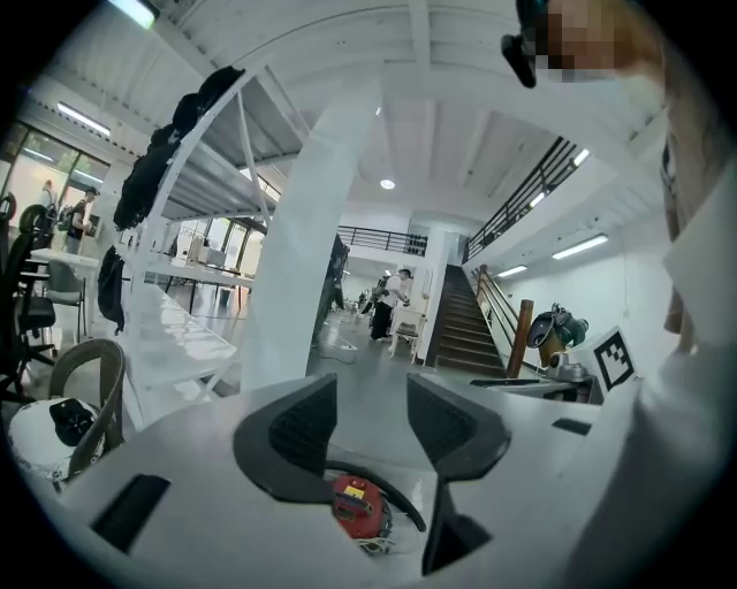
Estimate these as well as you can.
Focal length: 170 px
Question: Please determine whether point (422, 360) is closer to the camera than point (464, 192).
[1] Yes [2] No
Answer: 1

Question: Could you estimate how far point (375, 405) is from the camera?
[1] 0.63 m [2] 2.23 m [3] 1.18 m
Answer: 3

Question: From this vantage point, how far off is point (352, 338)?
[1] 0.29 m [2] 1.38 m [3] 0.63 m [4] 3.03 m
Answer: 4

